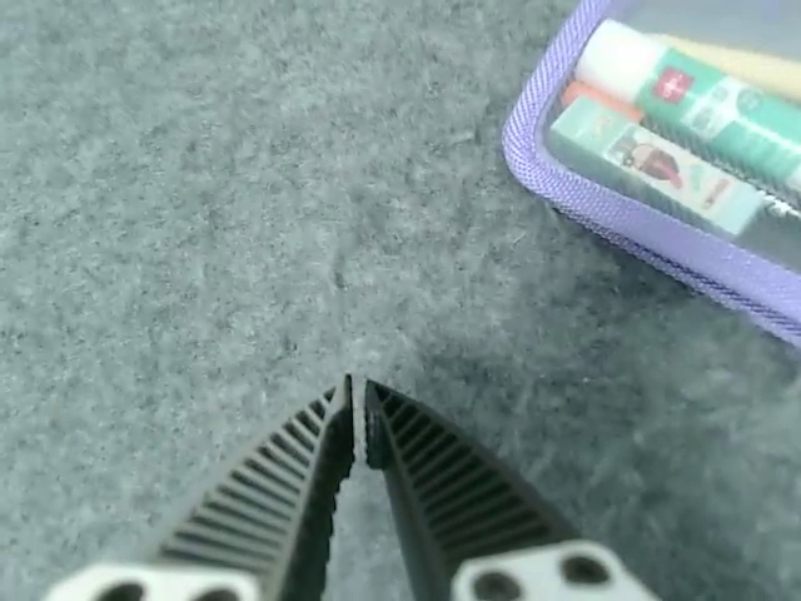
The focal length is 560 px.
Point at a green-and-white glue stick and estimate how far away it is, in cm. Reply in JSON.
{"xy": [744, 124], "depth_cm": 15.7}
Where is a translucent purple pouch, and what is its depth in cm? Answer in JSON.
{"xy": [652, 124], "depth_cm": 16.6}
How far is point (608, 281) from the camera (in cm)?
16.9
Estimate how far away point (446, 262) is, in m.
0.179
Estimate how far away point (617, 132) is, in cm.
16.3
